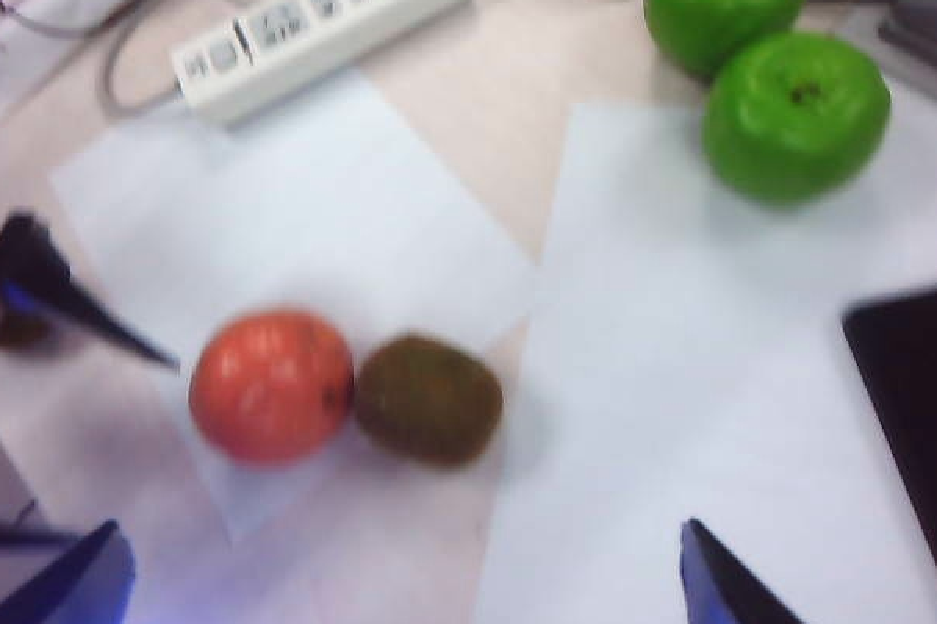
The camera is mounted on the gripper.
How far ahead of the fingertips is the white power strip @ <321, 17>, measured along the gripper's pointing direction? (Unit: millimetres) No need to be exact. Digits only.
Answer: 391
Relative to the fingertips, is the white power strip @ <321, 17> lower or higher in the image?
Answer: higher
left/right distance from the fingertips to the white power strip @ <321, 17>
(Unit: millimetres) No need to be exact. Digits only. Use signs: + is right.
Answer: -91
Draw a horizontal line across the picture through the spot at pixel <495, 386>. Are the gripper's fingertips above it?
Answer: no
